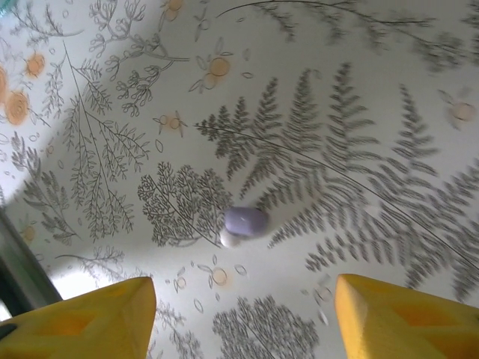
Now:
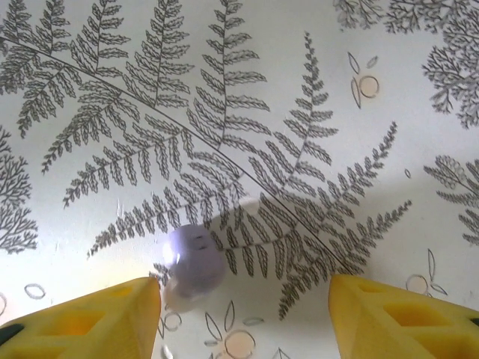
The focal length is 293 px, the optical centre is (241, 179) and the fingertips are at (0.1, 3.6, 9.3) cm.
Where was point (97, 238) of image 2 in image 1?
[273, 237]
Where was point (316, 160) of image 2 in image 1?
[423, 174]
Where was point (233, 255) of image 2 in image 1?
[365, 248]
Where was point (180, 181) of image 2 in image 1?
[321, 198]
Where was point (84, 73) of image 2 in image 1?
[258, 139]
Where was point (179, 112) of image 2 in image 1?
[316, 154]
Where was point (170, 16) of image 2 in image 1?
[304, 96]
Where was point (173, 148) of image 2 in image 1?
[315, 177]
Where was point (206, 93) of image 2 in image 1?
[333, 138]
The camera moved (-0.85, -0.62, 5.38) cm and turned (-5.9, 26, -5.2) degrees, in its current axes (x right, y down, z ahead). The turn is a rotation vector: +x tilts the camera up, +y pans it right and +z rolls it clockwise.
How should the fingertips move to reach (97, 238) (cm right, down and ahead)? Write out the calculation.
Same point in image 1: (273, 237)
Lens distortion: small
Corrected for the turn = (273, 237) rotated by (5.9, -26, 5.2) degrees = (132, 205)
Parallax in x = 132 − 97 = 35 px
Pixels from centre = 132 − 241 = -109 px
Depth = (focal length × move right − pixels from centre × move ahead) / parallax = (293 × (-0.85) − (-109) × 5.38) / 35 = (-249.05 − (-586.42)) / 35 = 337.37 / 35 = 9.6 cm
Right of the camera = (x − centre x) × depth / focal length = (97 − 241) × 9.6 / 293 = -4.7 cm
Down from the camera = (y − centre y) × depth / focal length = (238 − 179) × 9.6 / 293 = 1.9 cm
Offset = (right, down, depth) − fingertips = (-4.7, 1.9, 9.6) − (0.1, 3.6, 9.3) = (-4.8, -1.7, 0.3) cm
Would closing now pinch that exact spot? maybe
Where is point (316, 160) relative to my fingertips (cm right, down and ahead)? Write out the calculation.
Same point in image 1: (423, 174)
Lens distortion: small
Corrected for the turn = (423, 174) rotated by (5.9, -26, 5.2) degrees = (272, 155)
Parallax in x = 272 − 316 = -44 px
Pixels from centre = 272 − 241 = 31 px
Depth = (focal length × move right − pixels from centre × move ahead) / parallax = (293 × (-0.85) − 31 × 5.38) / (-44) = (-249.05 − 166.78) / (-44) = -415.83 / (-44) = 9.5 cm
Right of the camera = (x − centre x) × depth / focal length = (316 − 241) × 9.5 / 293 = 2.4 cm
Down from the camera = (y − centre y) × depth / focal length = (160 − 179) × 9.5 / 293 = -0.6 cm
Offset = (right, down, depth) − fingertips = (2.4, -0.6, 9.5) − (0.1, 3.6, 9.3) = (2.3, -4.2, 0.2) cm
Would closing now pinch that exact spot? no
